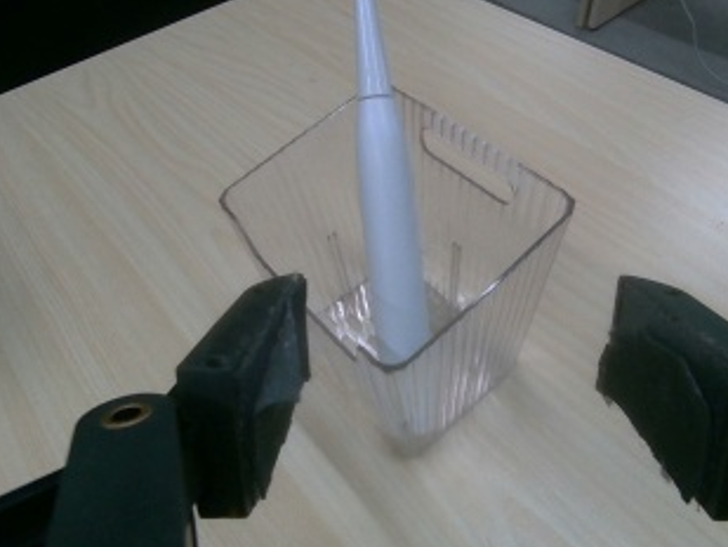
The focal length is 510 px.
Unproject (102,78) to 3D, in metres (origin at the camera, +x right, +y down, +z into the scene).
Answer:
(-0.230, -0.173, 0.474)

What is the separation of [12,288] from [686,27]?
5.731ft

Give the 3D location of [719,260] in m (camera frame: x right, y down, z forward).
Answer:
(0.212, -0.008, 0.285)

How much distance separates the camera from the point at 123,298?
0.320 metres

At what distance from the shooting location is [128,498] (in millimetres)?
54

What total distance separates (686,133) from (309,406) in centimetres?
32.6

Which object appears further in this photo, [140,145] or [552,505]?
[140,145]

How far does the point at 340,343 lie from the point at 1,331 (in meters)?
0.241

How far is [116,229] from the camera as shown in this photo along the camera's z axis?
1.171ft

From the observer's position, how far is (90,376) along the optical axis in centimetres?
29.1

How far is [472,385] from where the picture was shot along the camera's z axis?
0.729ft

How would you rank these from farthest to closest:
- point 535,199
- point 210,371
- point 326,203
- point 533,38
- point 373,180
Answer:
1. point 533,38
2. point 326,203
3. point 373,180
4. point 535,199
5. point 210,371

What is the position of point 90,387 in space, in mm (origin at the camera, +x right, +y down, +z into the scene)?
(-144, 61, 286)

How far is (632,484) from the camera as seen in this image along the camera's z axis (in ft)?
0.725

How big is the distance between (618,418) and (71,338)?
0.983 ft

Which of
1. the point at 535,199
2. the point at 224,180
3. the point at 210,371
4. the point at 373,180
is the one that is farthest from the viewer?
the point at 224,180

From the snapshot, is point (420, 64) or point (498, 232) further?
point (420, 64)

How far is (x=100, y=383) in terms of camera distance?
0.288 meters

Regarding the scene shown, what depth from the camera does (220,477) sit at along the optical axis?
0.234ft

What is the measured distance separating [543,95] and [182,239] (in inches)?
11.42

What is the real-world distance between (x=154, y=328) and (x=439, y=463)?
17.7 cm

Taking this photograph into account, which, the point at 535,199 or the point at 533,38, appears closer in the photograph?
the point at 535,199

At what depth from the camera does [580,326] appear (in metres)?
0.271
